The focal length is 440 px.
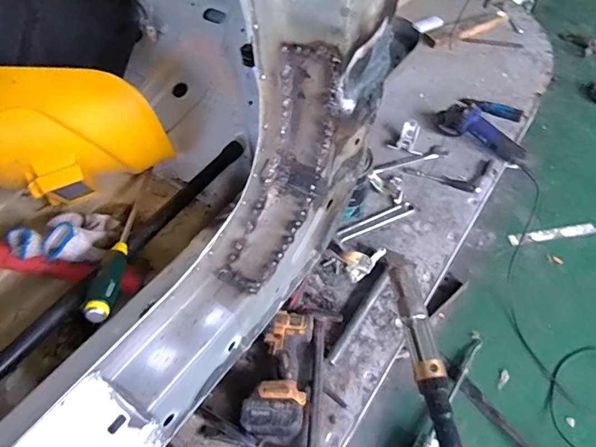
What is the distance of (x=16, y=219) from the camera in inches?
31.11

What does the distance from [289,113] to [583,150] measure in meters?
2.176

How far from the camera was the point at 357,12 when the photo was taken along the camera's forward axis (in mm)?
433

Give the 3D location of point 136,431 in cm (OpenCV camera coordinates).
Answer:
(-16.6, 21.2, 45.5)

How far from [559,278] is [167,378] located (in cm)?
166.8

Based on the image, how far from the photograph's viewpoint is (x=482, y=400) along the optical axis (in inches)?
55.97

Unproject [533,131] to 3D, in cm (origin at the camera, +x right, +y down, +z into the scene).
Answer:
(121.7, -47.3, 229.4)

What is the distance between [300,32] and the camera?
0.463 m

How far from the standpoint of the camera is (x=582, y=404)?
1.402m

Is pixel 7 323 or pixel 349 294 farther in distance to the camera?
pixel 349 294

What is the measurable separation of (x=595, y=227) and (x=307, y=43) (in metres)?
1.869

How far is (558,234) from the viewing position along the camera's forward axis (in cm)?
184.9

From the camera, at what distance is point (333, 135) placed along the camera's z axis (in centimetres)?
52.7

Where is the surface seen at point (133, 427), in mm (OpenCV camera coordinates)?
(-169, 209, 456)

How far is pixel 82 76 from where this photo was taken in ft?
2.161

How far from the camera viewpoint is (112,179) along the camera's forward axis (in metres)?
0.792

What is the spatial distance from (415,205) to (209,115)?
0.648 meters

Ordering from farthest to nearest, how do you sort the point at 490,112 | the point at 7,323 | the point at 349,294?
the point at 490,112
the point at 349,294
the point at 7,323

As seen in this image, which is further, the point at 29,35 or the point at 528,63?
the point at 528,63

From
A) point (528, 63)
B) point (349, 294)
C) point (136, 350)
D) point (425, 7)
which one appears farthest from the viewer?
point (425, 7)

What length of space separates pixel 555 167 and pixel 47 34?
2.107 meters

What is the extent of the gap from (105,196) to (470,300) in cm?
135.5

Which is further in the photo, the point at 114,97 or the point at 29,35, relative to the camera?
the point at 29,35
